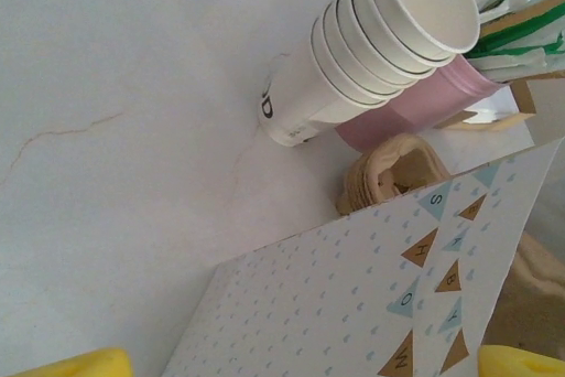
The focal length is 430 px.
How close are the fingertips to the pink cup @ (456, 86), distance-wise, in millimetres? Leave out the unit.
333

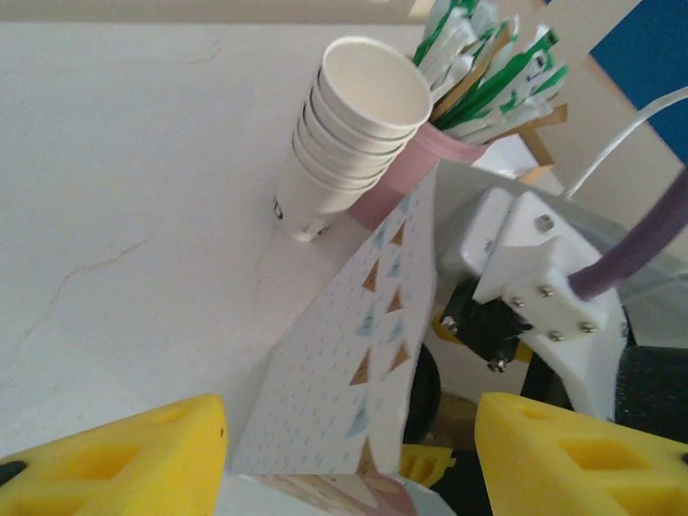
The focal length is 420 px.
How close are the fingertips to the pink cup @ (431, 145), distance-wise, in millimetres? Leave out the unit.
321

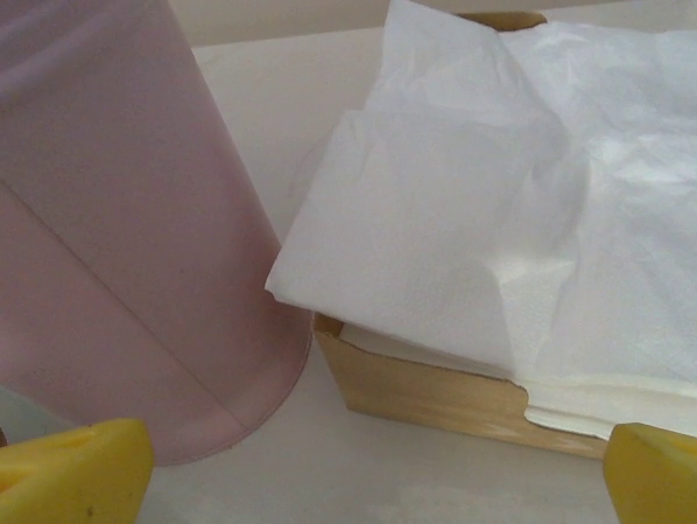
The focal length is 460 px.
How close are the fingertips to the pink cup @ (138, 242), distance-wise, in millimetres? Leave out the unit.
69

